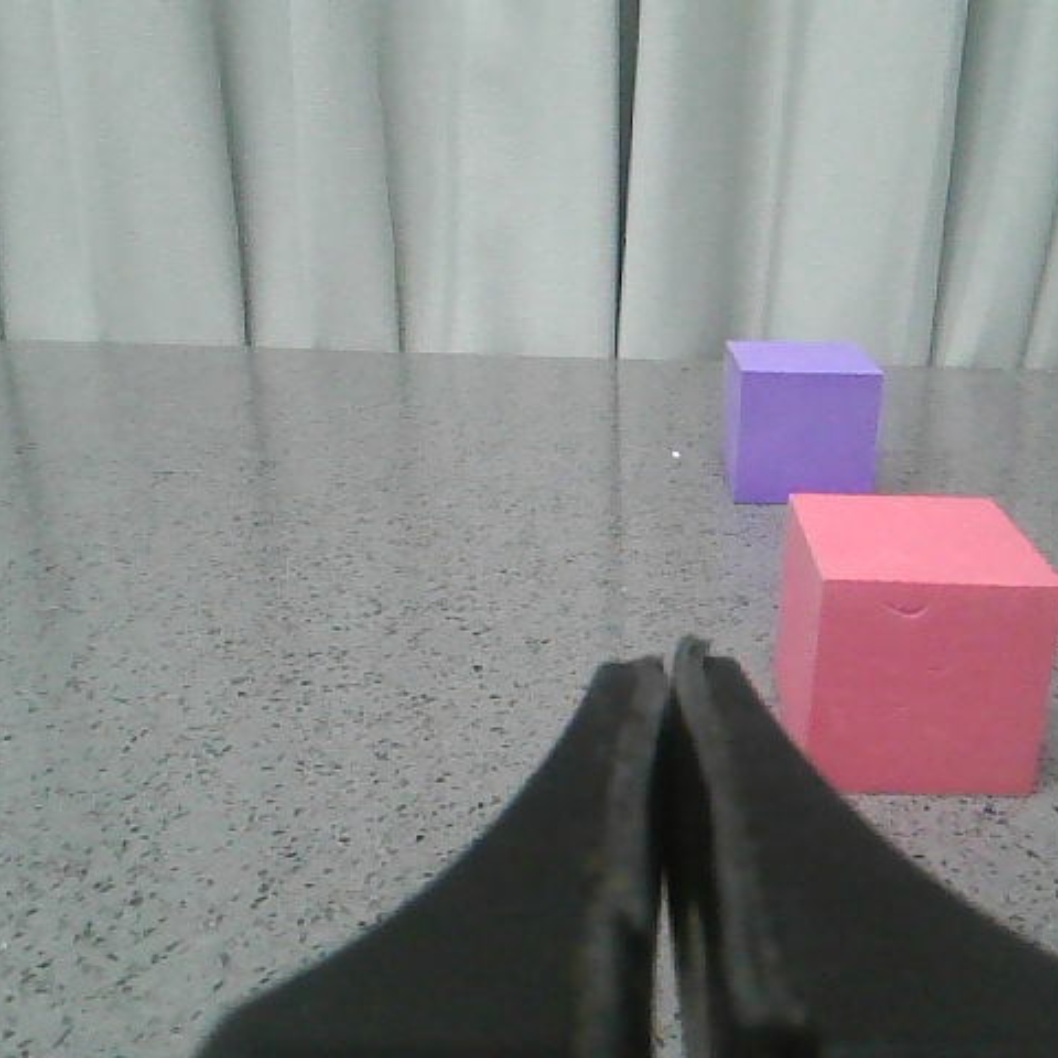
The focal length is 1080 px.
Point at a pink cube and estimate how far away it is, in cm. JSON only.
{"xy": [920, 605], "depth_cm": 25.8}
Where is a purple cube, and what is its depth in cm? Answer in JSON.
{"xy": [803, 397], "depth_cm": 45.5}
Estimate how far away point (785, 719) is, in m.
0.30
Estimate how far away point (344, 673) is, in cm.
32.4
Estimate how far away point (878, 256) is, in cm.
70.6
